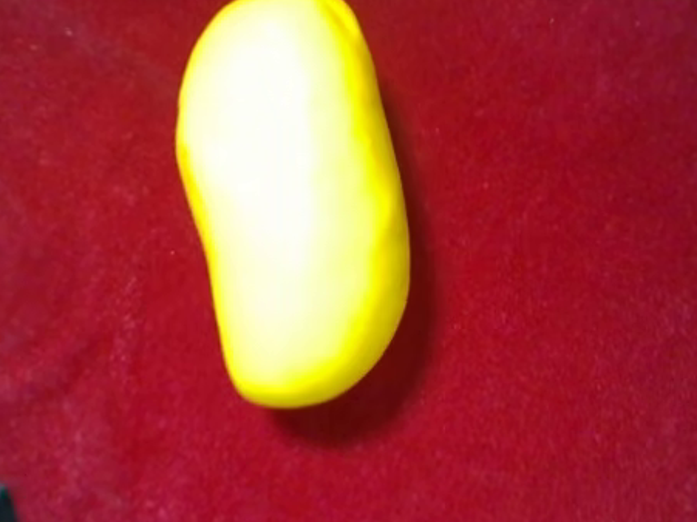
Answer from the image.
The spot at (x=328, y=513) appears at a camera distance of 285 mm.
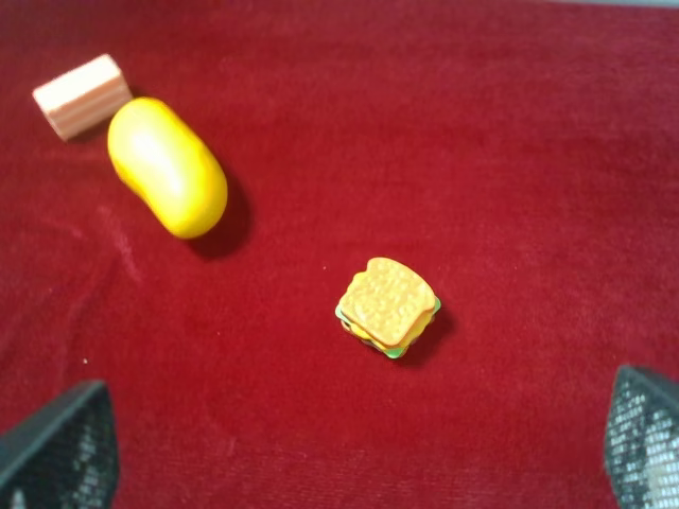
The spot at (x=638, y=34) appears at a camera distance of 551 mm.
